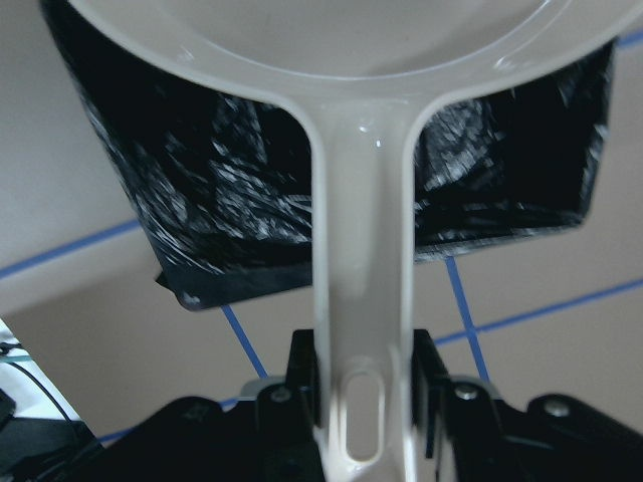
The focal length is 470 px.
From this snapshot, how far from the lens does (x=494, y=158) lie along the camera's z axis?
361mm

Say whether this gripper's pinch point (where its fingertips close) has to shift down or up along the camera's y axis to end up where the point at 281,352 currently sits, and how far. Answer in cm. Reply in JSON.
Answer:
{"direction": "down", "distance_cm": 8.7}

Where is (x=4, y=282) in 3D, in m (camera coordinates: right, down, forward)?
(-0.339, 0.045, 0.488)

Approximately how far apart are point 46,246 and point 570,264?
0.527m

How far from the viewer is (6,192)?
445 millimetres

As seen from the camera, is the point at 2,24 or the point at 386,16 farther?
the point at 2,24

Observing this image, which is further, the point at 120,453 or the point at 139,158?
the point at 139,158

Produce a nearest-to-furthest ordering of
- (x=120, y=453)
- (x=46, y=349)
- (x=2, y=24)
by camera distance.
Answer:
(x=120, y=453) → (x=2, y=24) → (x=46, y=349)

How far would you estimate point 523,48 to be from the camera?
0.186 meters

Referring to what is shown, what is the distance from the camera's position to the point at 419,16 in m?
0.198

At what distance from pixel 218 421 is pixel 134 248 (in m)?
0.404

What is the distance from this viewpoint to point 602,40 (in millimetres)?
159

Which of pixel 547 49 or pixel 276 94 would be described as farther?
pixel 547 49

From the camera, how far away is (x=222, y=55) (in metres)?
0.192

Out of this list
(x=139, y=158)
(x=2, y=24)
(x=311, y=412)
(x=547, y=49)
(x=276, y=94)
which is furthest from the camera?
(x=2, y=24)

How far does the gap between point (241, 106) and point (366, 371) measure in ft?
0.863

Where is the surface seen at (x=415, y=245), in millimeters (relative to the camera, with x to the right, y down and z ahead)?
(69, 5, 380)

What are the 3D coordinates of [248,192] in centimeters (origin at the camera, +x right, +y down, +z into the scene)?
(-6.4, -3.7, 36.8)

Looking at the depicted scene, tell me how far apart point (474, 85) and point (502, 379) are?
45.8cm

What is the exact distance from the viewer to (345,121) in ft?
0.505

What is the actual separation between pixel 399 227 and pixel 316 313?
3.8 cm

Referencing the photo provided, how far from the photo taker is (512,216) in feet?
1.158

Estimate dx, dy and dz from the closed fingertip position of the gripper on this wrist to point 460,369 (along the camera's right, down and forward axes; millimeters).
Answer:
(136, 107, 371)

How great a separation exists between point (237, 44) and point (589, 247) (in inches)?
16.16

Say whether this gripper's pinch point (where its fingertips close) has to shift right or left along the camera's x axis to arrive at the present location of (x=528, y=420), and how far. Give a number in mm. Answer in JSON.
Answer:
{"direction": "right", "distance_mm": 33}

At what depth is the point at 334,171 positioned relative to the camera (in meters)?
0.152

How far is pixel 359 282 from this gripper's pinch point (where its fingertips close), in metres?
0.025
